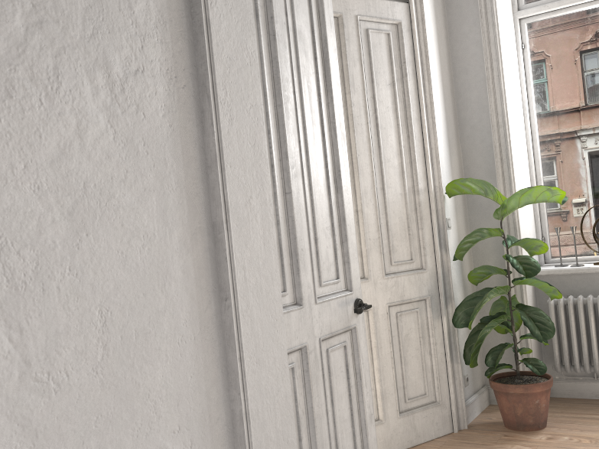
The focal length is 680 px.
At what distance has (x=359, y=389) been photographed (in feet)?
11.2

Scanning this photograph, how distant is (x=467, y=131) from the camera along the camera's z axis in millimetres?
5010

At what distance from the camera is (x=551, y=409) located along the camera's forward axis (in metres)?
4.73

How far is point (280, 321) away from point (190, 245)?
0.62m

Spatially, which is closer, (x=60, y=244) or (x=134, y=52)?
(x=60, y=244)

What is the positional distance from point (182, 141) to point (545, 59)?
3.74m

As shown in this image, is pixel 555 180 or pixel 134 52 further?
pixel 555 180

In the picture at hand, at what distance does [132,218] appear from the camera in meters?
2.14

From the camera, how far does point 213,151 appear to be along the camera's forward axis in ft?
8.09

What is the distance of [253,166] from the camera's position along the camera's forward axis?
2.74 metres

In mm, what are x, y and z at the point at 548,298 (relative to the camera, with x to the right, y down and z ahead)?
(1819, 544, 5033)

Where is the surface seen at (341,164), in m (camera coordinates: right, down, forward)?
(0.21, -0.31, 3.45)

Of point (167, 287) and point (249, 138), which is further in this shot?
point (249, 138)

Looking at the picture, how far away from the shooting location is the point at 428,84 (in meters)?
4.49

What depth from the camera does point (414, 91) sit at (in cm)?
442

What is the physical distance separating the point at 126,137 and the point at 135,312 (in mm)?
557

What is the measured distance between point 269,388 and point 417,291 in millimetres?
1848

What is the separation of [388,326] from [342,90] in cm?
146

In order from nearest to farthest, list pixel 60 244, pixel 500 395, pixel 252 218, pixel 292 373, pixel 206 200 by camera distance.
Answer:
pixel 60 244 < pixel 206 200 < pixel 252 218 < pixel 292 373 < pixel 500 395

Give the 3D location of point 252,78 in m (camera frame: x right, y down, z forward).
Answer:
(-0.20, -0.60, 2.79)

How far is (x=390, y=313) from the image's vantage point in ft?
13.8

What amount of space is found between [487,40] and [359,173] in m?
1.61

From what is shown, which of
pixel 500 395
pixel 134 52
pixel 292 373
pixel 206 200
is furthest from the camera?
pixel 500 395
